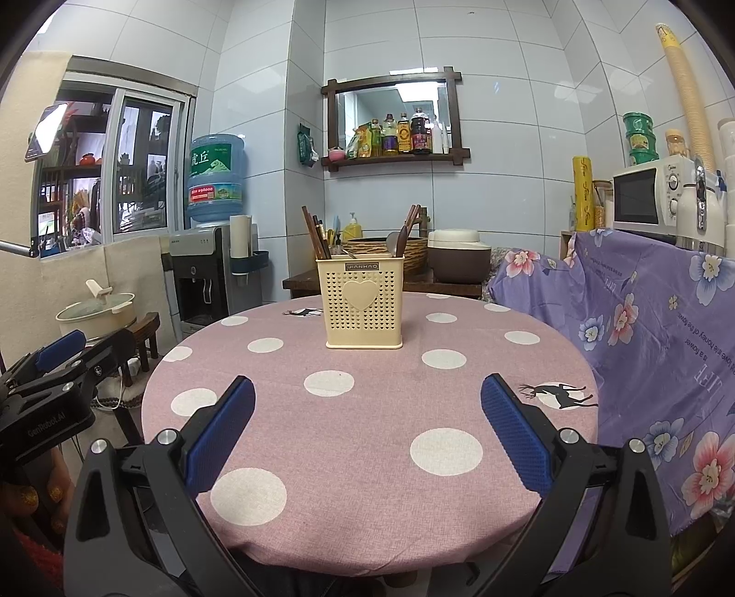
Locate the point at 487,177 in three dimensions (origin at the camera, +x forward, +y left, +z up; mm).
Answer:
(1235, -600, 600)

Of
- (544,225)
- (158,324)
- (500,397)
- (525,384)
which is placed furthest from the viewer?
(544,225)

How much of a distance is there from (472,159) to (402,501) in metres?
1.444

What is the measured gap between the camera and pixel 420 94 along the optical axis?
3.971ft

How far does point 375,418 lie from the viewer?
0.298m

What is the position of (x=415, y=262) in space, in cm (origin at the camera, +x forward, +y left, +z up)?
(110.5, -18.9, 13.4)

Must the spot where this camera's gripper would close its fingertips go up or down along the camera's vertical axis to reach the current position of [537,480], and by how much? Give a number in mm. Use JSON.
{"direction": "down", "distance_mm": 17}

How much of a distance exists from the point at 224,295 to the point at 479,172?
130.6 cm

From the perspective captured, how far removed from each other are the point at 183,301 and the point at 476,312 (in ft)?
3.825

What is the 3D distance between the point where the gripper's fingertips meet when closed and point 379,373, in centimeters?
27.8

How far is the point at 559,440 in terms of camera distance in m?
0.061

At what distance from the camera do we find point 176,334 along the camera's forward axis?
1.102m

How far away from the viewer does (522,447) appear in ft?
0.235

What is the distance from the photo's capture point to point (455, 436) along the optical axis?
255 mm

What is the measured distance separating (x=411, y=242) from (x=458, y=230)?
0.208 meters

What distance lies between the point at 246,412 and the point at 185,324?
1.270 meters

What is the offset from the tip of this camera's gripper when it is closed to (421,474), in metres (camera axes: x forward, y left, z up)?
(0.081, -0.046, -0.120)

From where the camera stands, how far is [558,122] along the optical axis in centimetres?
102.4

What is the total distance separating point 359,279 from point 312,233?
0.403 feet

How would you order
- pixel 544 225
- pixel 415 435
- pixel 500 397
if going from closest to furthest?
pixel 500 397 < pixel 415 435 < pixel 544 225

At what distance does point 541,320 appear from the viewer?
0.814 m

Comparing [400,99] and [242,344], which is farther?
[400,99]

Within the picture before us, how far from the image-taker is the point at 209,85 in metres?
1.039

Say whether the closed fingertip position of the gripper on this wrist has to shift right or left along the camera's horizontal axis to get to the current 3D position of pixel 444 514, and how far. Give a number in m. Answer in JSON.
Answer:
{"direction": "right", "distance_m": 0.058}

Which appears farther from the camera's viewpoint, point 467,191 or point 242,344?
point 467,191

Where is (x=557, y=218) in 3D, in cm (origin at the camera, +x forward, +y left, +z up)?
(117.8, -97.7, 40.1)

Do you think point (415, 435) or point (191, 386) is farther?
point (191, 386)
